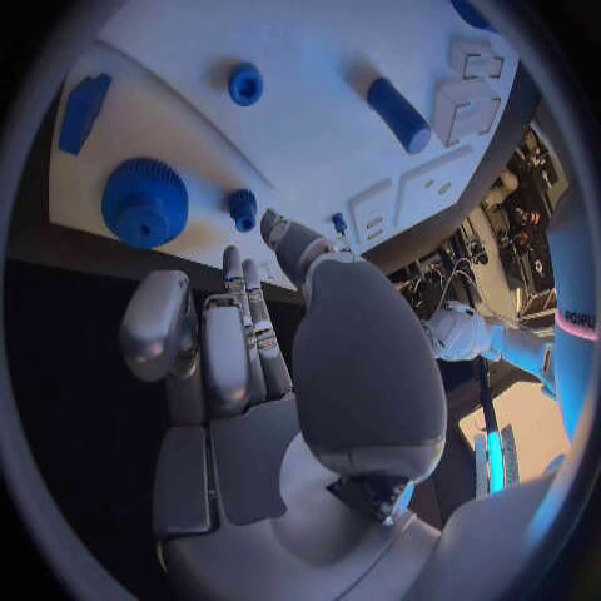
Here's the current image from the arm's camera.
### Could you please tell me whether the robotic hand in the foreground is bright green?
No, the robotic hand is actually grey and silver rather than bright green.

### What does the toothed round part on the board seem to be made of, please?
It seems to be made of plastic.

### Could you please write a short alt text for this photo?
Robotic hand reaching towards parts on a board

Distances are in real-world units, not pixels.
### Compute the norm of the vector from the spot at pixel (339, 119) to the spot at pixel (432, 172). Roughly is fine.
143 mm

